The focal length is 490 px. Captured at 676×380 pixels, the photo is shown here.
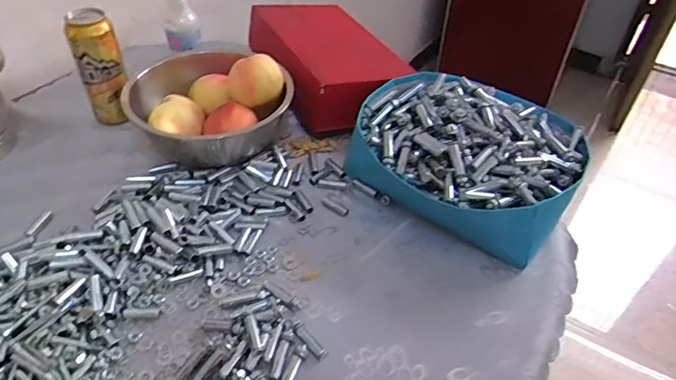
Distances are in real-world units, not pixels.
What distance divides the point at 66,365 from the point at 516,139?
0.571m

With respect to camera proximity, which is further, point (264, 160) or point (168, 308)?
point (264, 160)

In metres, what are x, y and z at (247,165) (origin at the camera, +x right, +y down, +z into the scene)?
(-0.128, -0.035, 0.694)

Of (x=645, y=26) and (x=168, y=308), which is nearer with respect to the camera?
(x=168, y=308)

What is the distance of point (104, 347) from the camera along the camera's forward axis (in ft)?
1.629

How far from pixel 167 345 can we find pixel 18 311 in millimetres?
153

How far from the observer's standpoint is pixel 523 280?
590 mm

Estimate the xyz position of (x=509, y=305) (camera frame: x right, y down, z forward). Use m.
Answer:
(0.196, 0.132, 0.561)

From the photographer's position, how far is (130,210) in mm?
585

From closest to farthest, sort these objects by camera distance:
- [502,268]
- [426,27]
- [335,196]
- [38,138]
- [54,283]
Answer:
1. [54,283]
2. [502,268]
3. [335,196]
4. [38,138]
5. [426,27]

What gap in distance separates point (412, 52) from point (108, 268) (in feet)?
6.628

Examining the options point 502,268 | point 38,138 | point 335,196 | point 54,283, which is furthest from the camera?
point 38,138

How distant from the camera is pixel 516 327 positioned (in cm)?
53.8

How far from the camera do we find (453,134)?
60.9 cm

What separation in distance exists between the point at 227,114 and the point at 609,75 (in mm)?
2330

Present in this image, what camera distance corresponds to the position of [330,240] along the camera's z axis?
62.2 centimetres

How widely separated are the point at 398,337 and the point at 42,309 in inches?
14.49

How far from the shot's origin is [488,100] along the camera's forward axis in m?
0.682

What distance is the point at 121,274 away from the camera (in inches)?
21.33

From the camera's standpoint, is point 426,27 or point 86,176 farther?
point 426,27

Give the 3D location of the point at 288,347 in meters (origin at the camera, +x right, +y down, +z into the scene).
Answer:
(-0.051, 0.163, 0.505)

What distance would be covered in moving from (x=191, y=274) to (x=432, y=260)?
0.287 metres

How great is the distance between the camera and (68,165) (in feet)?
2.306
